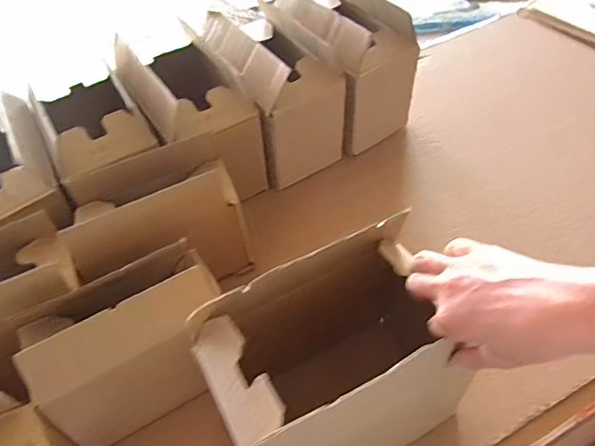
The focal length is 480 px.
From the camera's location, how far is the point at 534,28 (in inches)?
41.82

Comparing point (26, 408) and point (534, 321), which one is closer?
point (534, 321)

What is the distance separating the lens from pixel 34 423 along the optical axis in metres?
0.424

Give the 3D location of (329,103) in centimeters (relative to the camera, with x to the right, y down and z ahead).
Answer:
(4.8, -18.2, 73.7)

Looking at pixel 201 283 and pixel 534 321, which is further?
pixel 201 283

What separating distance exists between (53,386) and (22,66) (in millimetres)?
2353

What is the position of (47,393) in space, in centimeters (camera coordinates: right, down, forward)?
(-23.6, 16.1, 44.4)

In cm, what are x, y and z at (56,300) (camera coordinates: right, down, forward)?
(-25.2, 8.1, 49.1)

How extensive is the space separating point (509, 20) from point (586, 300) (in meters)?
0.981

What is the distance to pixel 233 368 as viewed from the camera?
1.228 ft

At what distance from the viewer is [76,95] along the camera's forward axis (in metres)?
0.702

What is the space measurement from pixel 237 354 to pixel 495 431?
1.017ft

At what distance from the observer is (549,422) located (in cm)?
53.7

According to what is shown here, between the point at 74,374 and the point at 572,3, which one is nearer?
the point at 74,374

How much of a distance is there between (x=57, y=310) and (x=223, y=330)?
0.709 ft

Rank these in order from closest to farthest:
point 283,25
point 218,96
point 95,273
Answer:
point 95,273 → point 218,96 → point 283,25

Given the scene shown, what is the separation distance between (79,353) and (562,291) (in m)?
0.412

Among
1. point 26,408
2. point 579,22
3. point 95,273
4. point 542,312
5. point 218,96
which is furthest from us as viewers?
point 579,22

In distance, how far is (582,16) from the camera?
108.7 centimetres

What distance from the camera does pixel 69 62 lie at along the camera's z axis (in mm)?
2332

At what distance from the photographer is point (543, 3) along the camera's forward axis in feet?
3.683

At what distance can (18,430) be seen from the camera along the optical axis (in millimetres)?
413

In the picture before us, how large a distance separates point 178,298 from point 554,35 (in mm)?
987
